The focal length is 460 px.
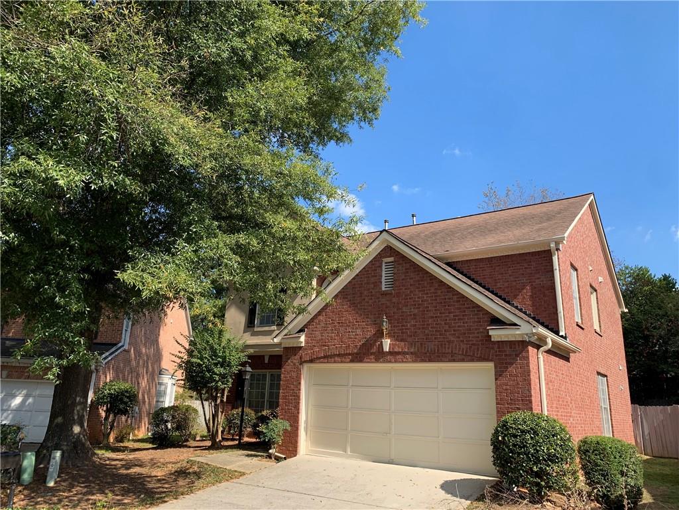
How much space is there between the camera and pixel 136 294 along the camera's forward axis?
9625 millimetres

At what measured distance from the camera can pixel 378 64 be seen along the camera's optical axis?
1708 cm

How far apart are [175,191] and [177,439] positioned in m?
11.2

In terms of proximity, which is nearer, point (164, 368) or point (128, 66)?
point (128, 66)

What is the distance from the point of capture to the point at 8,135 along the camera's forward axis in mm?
7465

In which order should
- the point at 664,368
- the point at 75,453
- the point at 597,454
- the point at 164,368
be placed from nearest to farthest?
the point at 597,454 < the point at 75,453 < the point at 164,368 < the point at 664,368

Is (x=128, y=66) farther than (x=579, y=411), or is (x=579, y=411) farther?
(x=579, y=411)

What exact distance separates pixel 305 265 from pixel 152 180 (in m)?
3.58

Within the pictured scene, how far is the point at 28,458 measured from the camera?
9.45 metres

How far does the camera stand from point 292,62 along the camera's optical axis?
457 inches

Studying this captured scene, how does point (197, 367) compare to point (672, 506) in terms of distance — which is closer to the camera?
point (672, 506)

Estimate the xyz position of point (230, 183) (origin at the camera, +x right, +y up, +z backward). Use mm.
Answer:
(-2297, 1501, -9789)

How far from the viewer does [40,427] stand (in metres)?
16.3

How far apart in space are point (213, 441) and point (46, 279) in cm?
941

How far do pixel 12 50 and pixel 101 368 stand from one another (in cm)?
1344

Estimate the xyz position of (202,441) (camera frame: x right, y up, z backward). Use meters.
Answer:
(-5.26, -7.15, -17.86)

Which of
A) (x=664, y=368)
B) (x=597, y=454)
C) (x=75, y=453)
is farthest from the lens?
(x=664, y=368)

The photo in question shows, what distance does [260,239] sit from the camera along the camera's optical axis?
952 cm

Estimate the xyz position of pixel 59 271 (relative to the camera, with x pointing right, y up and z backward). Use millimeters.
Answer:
(-4670, -282, -7750)

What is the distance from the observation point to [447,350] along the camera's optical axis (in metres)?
11.2

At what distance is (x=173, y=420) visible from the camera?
1662cm

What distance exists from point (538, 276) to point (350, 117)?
27.8 ft

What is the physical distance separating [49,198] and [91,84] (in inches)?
76.0
